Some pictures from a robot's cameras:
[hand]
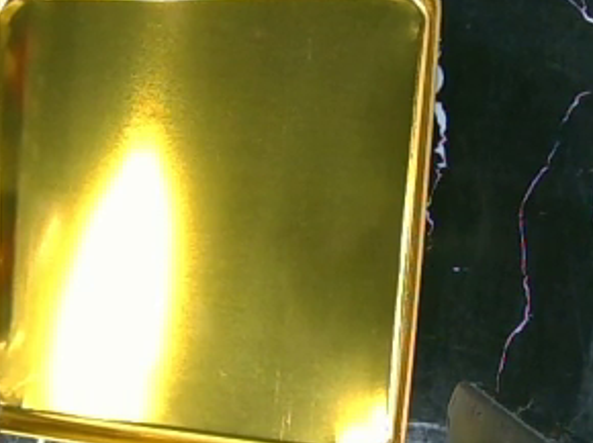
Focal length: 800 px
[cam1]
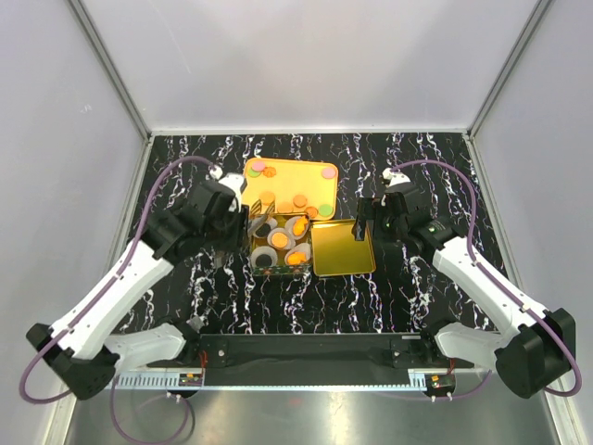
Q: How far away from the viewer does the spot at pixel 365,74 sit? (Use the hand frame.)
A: about 28.5 centimetres
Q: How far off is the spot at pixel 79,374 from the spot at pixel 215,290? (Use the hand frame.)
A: about 6.5 centimetres
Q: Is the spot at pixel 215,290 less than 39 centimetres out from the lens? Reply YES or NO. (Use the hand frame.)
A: YES
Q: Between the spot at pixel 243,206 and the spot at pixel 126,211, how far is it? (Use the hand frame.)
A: about 4.6 centimetres
